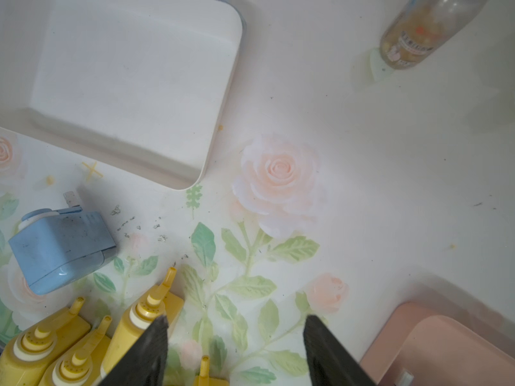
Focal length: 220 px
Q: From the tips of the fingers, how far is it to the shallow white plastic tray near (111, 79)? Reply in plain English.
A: 0.307 m away.
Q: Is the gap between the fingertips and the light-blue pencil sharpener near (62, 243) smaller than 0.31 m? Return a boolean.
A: True
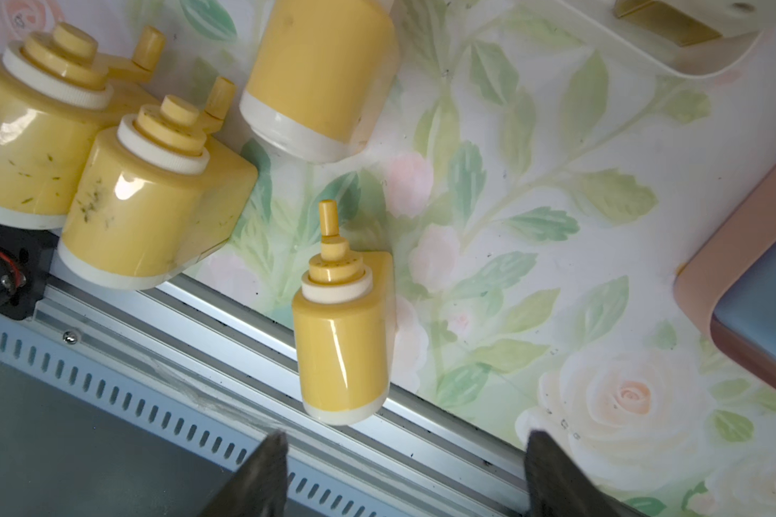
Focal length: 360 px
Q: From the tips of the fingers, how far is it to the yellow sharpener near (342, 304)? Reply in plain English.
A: 0.081 m away.
